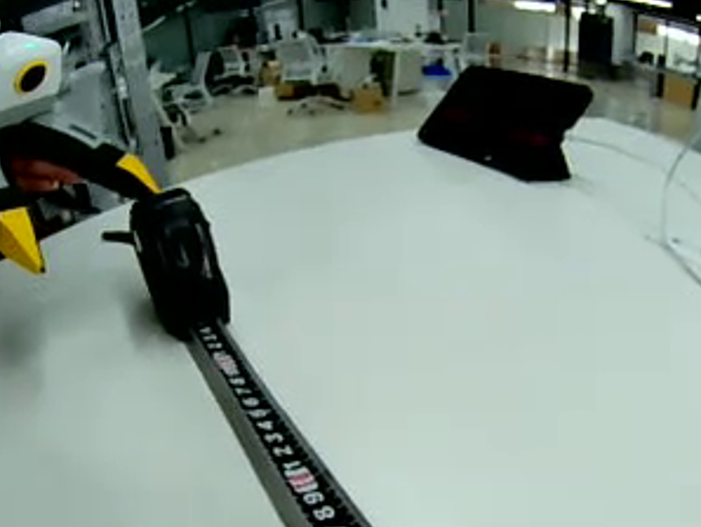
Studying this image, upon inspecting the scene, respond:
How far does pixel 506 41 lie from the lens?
212.93 inches

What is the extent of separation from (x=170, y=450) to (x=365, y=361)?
111 millimetres

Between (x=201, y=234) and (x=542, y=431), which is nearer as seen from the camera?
(x=542, y=431)

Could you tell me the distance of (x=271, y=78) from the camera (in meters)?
4.921

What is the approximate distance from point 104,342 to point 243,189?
0.923ft

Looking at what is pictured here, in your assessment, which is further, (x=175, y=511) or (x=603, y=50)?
(x=603, y=50)

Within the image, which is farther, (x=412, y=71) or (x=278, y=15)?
(x=278, y=15)

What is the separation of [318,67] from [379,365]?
15.581ft

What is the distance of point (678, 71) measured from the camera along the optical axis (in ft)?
14.177

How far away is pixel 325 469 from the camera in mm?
193

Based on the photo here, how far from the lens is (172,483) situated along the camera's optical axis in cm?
19.6

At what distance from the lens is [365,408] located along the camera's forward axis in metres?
0.231

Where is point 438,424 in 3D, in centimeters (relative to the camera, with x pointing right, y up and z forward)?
(4.1, -7.3, 21.8)

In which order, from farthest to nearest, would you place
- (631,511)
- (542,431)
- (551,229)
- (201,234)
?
1. (551,229)
2. (201,234)
3. (542,431)
4. (631,511)

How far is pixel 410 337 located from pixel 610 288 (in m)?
0.156

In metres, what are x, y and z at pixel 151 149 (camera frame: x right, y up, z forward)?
(-0.463, 0.296, 1.110)

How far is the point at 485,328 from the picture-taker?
0.922 ft

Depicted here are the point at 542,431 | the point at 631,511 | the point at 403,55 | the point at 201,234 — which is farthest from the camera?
the point at 403,55

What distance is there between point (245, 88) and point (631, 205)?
5283 mm

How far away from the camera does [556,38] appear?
5253 millimetres

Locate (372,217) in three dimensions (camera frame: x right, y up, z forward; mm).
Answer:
(19, 40, 430)

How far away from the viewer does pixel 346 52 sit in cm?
410.5

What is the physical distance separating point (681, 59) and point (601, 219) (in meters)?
5.612
